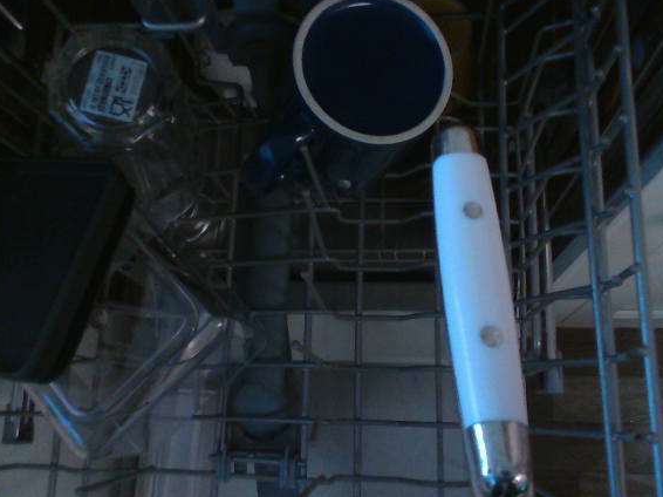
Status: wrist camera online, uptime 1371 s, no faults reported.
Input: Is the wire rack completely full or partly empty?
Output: Partly empty
Input: Let me check the distance from the black tray at pixel [26, 271] to pixel [83, 318]. No need to be exact. Answer in a sentence.
Output: It comes to 3 cm.
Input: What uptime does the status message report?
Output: 1371 s
Input: Depth to the black tray at pixel [26, 271], please. No need to be exact. Answer in a sentence.
Output: That's 33 cm.
Input: how far is pixel [240, 290] from pixel [72, 424] in real life
No need to be exact. Answer in a sentence.
Output: The distance is about 13 cm.
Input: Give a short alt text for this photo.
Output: Dishes in a dishwasher rack
Input: Can you tell how far pixel [91, 243] is from the camera? No need to be exact. Tell me briefly.
Output: 32 cm or so.
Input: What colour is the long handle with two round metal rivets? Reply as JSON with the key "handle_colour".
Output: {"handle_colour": "white"}
